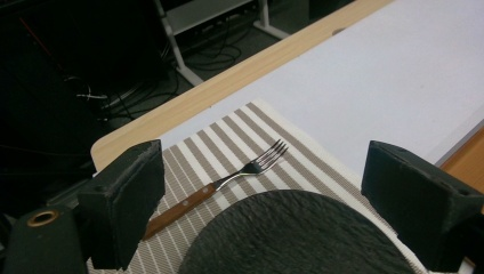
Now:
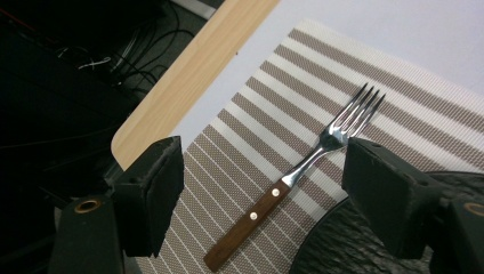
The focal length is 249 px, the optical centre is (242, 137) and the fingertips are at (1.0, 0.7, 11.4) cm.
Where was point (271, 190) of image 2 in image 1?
[202, 189]
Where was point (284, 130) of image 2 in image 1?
[224, 158]
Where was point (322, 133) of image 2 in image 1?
[247, 164]
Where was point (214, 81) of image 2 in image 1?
[189, 119]
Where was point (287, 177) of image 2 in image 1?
[215, 184]
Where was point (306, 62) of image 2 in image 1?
[251, 122]
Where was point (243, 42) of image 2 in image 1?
[217, 102]
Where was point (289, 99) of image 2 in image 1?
[233, 141]
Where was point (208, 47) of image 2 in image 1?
[193, 99]
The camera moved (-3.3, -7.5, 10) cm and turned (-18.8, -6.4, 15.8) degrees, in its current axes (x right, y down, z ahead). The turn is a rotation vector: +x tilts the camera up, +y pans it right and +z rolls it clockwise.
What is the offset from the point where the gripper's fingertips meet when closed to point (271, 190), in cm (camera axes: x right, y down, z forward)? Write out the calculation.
Match in image 1: (202, 189)
Lens distortion: small
Corrected for the turn = (202, 189) rotated by (18.8, 6.4, -15.8) degrees = (235, 112)
Disparity in y = 112 - 190 = -78 px
Pixels from centre = 112 - 137 = -25 px
Depth = (focal length * move down - pixels from centre * move ahead) / disparity = (249 * (-7.5) - (-25) * 10) / (-78) = (-1867.5 - (-250)) / (-78) = -1617.5 / (-78) = 20.7 cm
Right of the camera = (x - centre x) * depth / focal length = (271 - 242) * 20.7 / 249 = 2.4 cm
Down from the camera = (y - centre y) * depth / focal length = (190 - 137) * 20.7 / 249 = 4.4 cm
Offset = (right, down, depth) - fingertips = (2.4, 4.4, 20.7) - (1.0, 0.7, 11.4) = (1.4, 3.7, 9.3) cm
Between the fingers? no
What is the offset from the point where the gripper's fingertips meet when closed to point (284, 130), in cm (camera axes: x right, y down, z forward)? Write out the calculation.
Match in image 1: (224, 158)
Lens distortion: small
Corrected for the turn = (224, 158) rotated by (18.8, 6.4, -15.8) degrees = (247, 76)
Disparity in y = 76 - 130 = -54 px
Pixels from centre = 76 - 137 = -61 px
Depth = (focal length * move down - pixels from centre * move ahead) / disparity = (249 * (-7.5) - (-61) * 10) / (-54) = (-1867.5 - (-610)) / (-54) = -1257.5 / (-54) = 23.3 cm
Right of the camera = (x - centre x) * depth / focal length = (284 - 242) * 23.3 / 249 = 3.9 cm
Down from the camera = (y - centre y) * depth / focal length = (130 - 137) * 23.3 / 249 = -0.7 cm
Offset = (right, down, depth) - fingertips = (3.9, -0.7, 23.3) - (1.0, 0.7, 11.4) = (2.9, -1.4, 11.9) cm
Between the fingers? no
